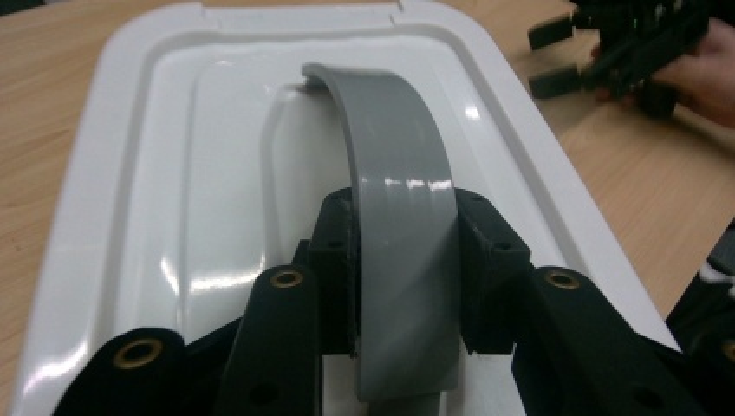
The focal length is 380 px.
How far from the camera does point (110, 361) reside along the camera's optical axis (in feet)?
0.18

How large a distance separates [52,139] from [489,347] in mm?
366

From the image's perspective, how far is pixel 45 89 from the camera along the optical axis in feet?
1.09

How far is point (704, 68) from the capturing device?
0.30 meters

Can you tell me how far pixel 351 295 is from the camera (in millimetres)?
80

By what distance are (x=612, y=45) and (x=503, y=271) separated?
33.7cm

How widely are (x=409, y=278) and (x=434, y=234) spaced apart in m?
0.01

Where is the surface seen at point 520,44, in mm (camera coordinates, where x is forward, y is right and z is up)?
(434, 177, 190)

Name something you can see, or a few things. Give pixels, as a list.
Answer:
- grey arched handle (390,141)

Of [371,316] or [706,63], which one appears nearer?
[371,316]

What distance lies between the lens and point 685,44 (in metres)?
0.29

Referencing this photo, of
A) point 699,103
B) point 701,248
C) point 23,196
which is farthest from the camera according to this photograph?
point 699,103

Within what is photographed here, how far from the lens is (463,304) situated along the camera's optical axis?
0.09m

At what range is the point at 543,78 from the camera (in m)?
0.33

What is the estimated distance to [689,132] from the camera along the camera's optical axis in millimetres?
366

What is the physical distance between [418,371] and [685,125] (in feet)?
1.43

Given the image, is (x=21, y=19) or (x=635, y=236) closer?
(x=635, y=236)

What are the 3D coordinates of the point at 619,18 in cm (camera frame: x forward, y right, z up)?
(33.0, 22.3, 16.8)
